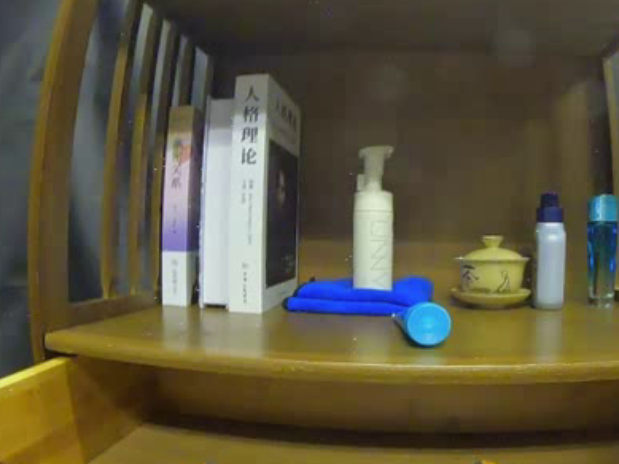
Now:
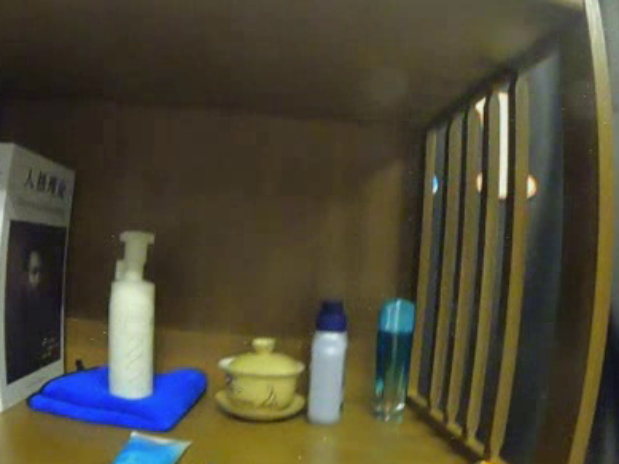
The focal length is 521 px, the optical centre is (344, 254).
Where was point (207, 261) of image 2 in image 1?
[425, 177]
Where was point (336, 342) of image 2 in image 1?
[557, 230]
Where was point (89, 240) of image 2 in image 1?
[316, 169]
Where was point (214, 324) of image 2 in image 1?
[434, 234]
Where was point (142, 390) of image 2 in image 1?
[386, 285]
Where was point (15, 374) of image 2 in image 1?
[271, 279]
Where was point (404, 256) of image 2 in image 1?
[599, 167]
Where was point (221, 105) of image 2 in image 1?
[424, 45]
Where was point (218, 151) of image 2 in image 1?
[427, 85]
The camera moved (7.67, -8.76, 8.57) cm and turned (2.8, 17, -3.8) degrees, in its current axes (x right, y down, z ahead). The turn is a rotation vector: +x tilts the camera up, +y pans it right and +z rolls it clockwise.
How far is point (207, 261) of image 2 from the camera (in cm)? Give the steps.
In image 1: (425, 177)
Lens distortion: too large to triangulate
Estimated depth ≈ 59.1 cm
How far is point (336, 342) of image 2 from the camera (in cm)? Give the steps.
In image 1: (557, 230)
Lens distortion: too large to triangulate
Estimated depth ≈ 49.0 cm
